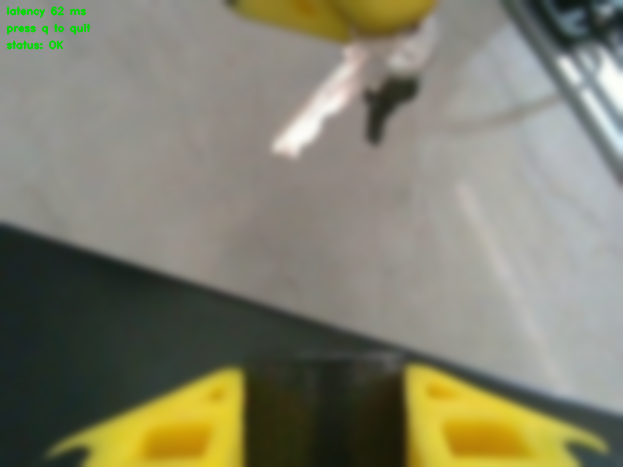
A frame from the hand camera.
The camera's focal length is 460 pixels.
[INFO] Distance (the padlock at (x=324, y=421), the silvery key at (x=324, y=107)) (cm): 5.6
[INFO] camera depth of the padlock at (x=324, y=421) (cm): 8.5
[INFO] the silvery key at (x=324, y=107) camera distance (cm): 7.2
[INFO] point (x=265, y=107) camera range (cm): 34.4
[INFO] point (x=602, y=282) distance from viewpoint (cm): 28.8
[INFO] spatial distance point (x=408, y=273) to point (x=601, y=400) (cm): 13.4
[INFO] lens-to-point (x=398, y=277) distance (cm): 29.6
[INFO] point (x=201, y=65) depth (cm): 36.0
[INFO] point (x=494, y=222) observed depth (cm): 30.5
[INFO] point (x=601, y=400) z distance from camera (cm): 26.6
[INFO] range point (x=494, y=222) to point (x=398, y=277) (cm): 7.7
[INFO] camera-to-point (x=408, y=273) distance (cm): 29.7
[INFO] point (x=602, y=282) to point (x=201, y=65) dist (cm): 32.8
